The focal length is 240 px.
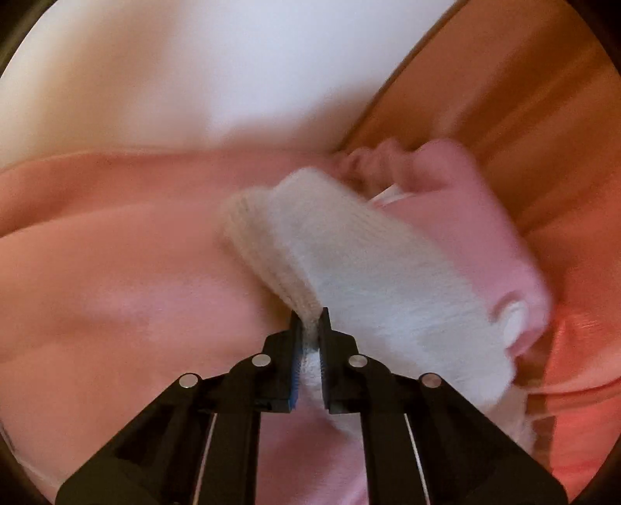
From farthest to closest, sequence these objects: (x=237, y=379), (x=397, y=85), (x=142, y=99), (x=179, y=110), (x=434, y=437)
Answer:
(x=397, y=85), (x=179, y=110), (x=142, y=99), (x=237, y=379), (x=434, y=437)

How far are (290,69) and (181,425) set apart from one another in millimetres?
229

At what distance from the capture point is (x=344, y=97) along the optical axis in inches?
8.04

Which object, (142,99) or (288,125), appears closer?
(142,99)

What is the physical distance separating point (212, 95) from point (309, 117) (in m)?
0.10

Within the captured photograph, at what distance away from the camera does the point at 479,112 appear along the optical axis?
139 mm

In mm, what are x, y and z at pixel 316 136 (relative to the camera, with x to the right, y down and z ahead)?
(8, -129, 243)

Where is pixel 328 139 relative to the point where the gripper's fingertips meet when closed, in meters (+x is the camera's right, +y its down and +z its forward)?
(0.023, -0.166, 0.123)

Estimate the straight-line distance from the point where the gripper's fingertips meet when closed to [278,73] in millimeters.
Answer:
187

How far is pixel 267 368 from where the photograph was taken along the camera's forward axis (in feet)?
0.24

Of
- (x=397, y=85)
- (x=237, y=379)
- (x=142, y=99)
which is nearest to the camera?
(x=237, y=379)

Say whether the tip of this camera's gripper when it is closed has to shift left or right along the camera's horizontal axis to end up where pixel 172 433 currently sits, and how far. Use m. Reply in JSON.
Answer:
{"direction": "left", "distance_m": 0.035}

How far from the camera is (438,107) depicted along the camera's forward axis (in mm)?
164

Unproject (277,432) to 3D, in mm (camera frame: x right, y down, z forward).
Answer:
(-16, 87, 91)

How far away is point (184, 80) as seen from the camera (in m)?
0.13

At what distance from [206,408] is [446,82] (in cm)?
27.2

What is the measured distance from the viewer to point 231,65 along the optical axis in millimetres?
133

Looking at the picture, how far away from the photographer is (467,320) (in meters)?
0.12

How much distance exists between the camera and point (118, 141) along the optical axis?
0.14 m

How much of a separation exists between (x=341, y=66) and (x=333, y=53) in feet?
0.06

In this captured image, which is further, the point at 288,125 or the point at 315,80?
the point at 288,125

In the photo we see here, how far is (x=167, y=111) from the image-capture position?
14.2 centimetres

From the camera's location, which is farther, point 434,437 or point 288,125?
point 288,125

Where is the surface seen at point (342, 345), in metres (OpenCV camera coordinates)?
(0.013, 0.036, 0.088)

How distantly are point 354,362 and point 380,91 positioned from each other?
0.26 m

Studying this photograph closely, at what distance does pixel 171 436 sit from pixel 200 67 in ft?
0.68

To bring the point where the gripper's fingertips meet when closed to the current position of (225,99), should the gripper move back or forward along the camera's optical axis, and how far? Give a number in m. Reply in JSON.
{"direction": "forward", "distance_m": 0.029}
